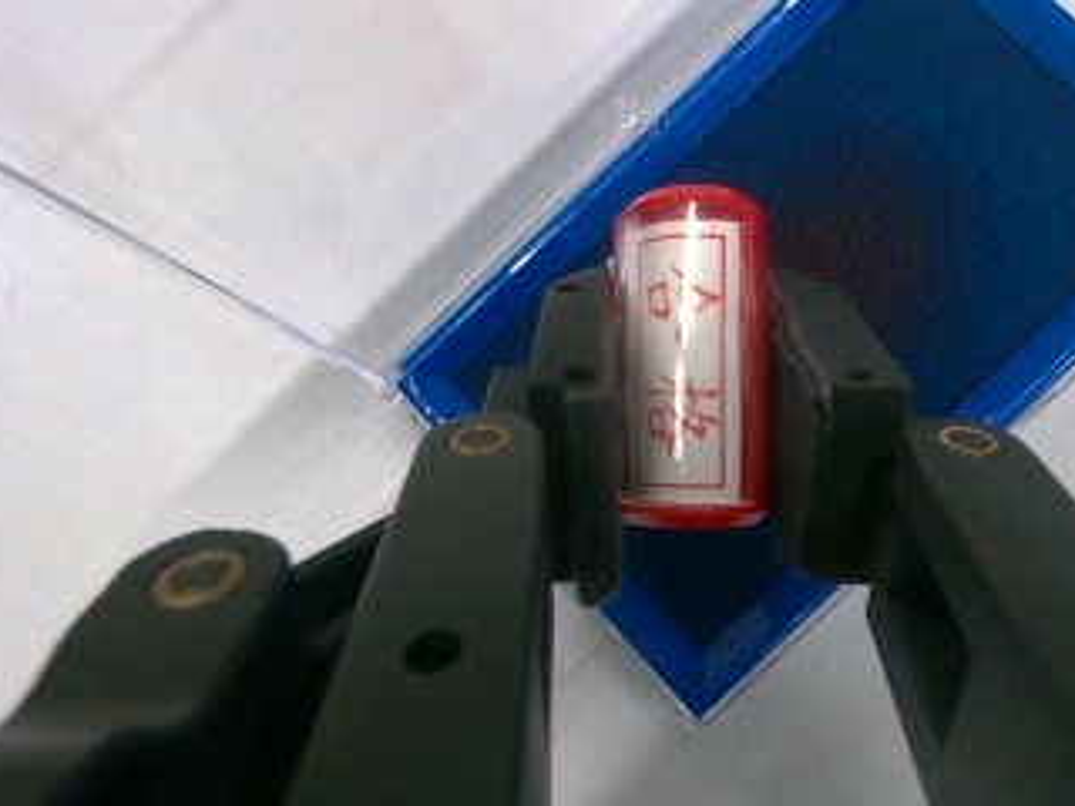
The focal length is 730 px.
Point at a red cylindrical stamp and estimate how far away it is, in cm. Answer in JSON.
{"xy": [690, 263], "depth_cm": 10.1}
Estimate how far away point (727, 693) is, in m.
0.12
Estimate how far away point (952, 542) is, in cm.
6.7
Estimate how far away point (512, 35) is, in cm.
15.4
